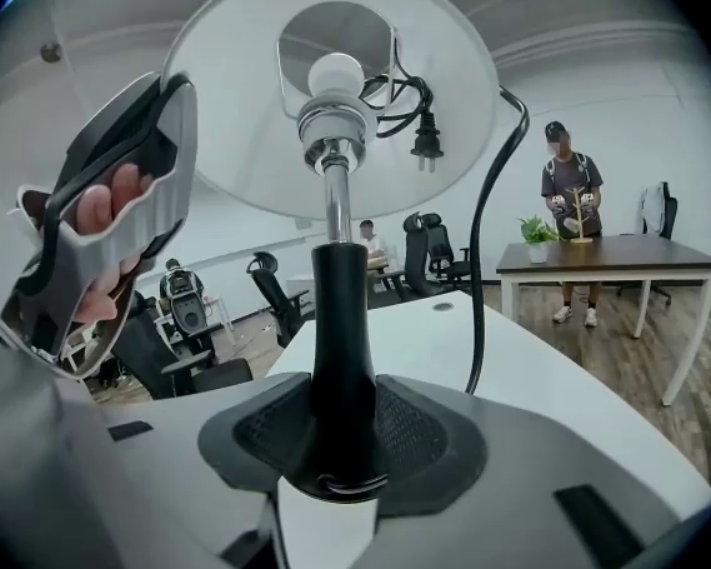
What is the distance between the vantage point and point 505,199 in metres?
2.050

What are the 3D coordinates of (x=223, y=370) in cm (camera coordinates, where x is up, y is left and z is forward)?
(-57.1, 85.8, 101.1)

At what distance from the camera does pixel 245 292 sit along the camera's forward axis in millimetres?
3988

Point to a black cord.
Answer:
(475,246)

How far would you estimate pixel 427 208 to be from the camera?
2971 mm

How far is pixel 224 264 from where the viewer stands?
12.151ft

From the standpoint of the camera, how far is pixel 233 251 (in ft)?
12.471

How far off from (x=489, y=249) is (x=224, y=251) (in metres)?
5.047

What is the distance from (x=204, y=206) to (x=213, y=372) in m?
4.090

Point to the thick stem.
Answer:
(345, 343)

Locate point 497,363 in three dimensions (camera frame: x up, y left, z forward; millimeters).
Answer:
(-143, -261, 289)

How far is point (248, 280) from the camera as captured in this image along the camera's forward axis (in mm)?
4028

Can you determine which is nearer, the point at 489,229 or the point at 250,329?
the point at 489,229

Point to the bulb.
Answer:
[336, 76]

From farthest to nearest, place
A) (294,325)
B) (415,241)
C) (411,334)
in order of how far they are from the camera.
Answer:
(415,241), (294,325), (411,334)

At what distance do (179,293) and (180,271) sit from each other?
0.899ft

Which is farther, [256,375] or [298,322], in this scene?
[256,375]

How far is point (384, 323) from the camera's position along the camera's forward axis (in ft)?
1.912

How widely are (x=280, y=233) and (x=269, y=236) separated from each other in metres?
0.306

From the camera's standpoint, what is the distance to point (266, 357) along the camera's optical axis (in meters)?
2.120
